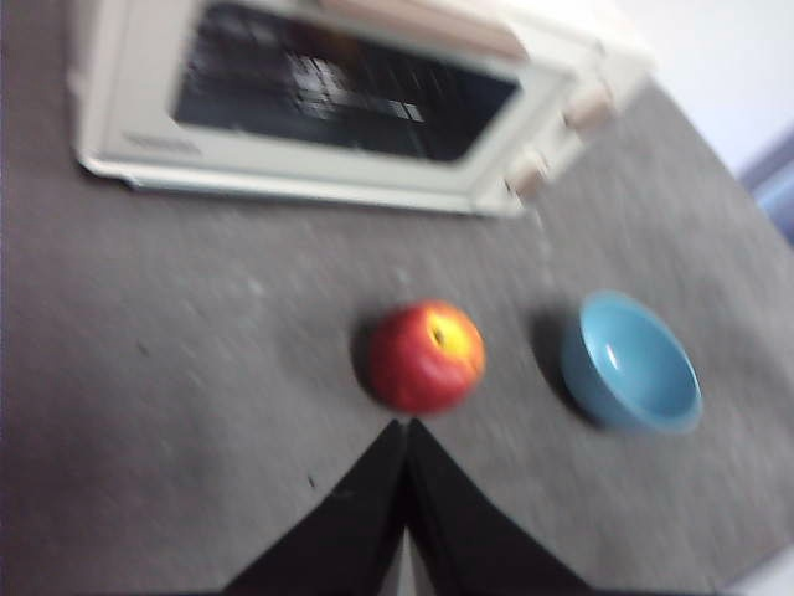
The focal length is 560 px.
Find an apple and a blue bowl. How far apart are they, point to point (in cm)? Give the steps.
Apple: at (426, 347), depth: about 34.8 cm
Blue bowl: at (627, 369), depth: about 50.9 cm
Gap in the image plane: about 19.0 cm
Depth gap = 50.9 - 34.8 = 16.1 cm
Straight-line distance = sqrt(gap in the image plane^2 + depth gap^2) = sqrt(19.0^2 + 16.1^2) = 24.9 cm
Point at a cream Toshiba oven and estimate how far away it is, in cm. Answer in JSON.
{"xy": [166, 73], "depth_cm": 30.3}
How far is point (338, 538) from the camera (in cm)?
7.7
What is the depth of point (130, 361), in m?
0.318
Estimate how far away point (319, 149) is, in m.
0.392
